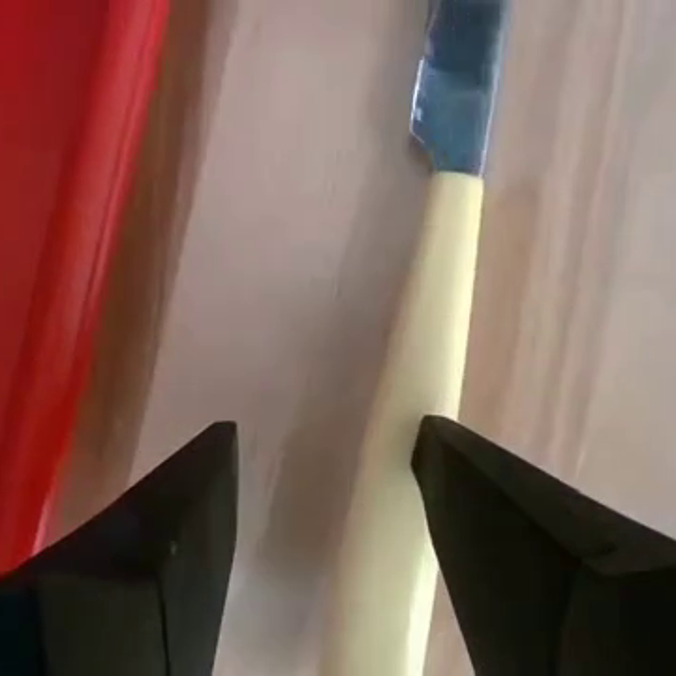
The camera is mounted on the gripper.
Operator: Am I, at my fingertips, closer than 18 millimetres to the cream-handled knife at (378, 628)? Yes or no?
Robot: no
